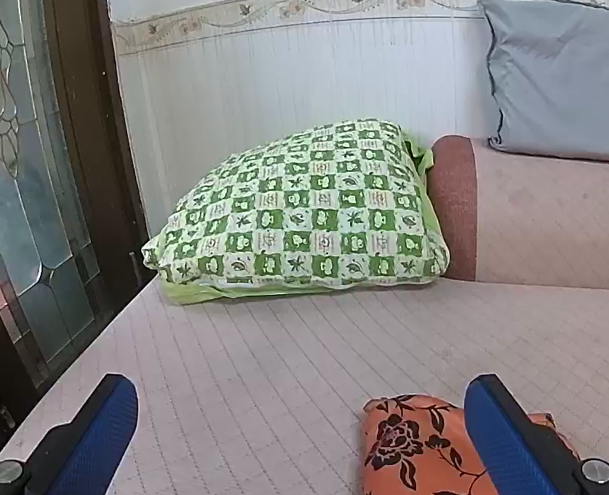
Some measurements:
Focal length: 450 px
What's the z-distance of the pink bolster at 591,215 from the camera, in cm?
Approximately 76.0 centimetres

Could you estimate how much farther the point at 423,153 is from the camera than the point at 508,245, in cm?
Approximately 15.9 centimetres

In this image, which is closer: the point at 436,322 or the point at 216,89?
The point at 436,322

